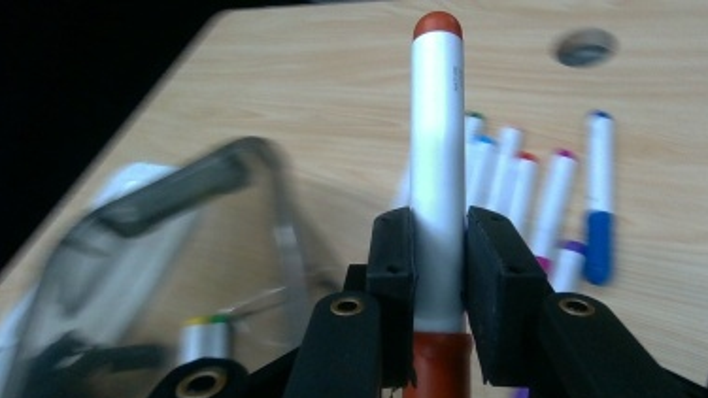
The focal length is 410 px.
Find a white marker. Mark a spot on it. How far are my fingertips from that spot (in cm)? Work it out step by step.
Where the fingertips would meet: at (430, 249), depth ≈ 11.2 cm
White marker: at (438, 99), depth ≈ 10.7 cm
Ahead = object depth − fingertip depth = 10.7 − 11.2 = -0.5 cm
Right of the fingertips ≈ 0.2 cm
Down from the fingertips ≈ -4.0 cm
Distance = √(ahead² + right² + down²) = √((-0.5)² + 0.2² + (-4.0)²) = 4.0 cm
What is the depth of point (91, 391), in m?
0.297
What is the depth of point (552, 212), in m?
0.273
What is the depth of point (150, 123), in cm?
54.3
